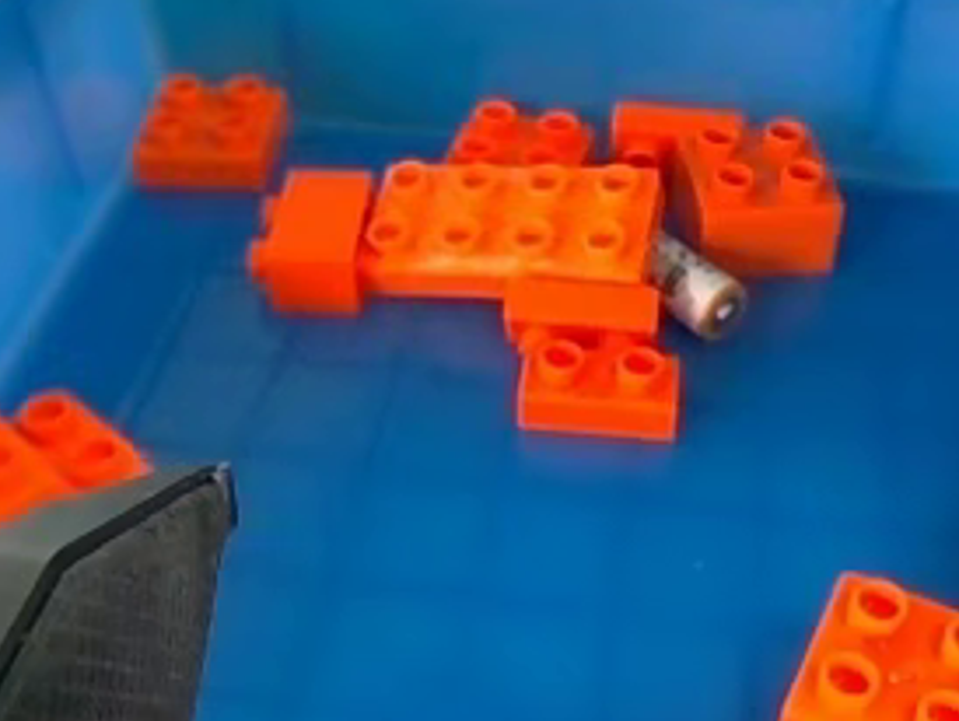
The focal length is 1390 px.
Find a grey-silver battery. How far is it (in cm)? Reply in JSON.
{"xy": [701, 295], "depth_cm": 26.8}
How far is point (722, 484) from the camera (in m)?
0.248
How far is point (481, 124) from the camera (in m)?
0.306
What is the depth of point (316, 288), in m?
0.273
